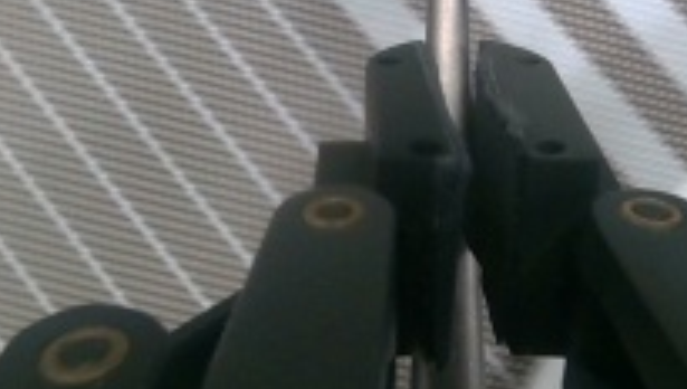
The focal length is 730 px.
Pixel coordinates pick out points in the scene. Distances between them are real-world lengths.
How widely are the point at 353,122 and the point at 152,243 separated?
0.049 m

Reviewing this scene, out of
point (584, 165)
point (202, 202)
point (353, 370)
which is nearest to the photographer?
point (353, 370)

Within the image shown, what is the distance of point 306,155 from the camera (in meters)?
0.155

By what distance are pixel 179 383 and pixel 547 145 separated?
0.158 ft

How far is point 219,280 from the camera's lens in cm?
15.2

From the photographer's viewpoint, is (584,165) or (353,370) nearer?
(353,370)

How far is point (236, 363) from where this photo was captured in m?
0.061

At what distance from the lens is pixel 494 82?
0.098 meters

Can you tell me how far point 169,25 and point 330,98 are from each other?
1.52 inches

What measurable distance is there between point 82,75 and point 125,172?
24mm

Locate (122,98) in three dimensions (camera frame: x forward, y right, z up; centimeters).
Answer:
(15.9, -4.7, 2.0)

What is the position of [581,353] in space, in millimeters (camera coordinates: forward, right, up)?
(82, 27, -18)

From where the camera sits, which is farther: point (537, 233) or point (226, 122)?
point (226, 122)

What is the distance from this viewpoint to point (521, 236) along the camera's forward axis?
0.083m

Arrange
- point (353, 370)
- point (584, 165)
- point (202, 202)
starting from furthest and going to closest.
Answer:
point (202, 202) → point (584, 165) → point (353, 370)

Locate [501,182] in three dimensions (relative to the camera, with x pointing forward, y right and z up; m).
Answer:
(0.088, 0.019, 0.001)

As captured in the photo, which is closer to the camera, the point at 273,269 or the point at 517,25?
the point at 273,269

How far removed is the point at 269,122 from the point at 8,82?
5.7 centimetres

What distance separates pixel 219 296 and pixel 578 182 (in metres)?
0.090

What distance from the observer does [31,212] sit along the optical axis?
157 mm

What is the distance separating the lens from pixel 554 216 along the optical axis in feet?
0.269

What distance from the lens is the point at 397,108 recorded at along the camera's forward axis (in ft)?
0.310

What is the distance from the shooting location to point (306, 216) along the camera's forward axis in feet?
0.265
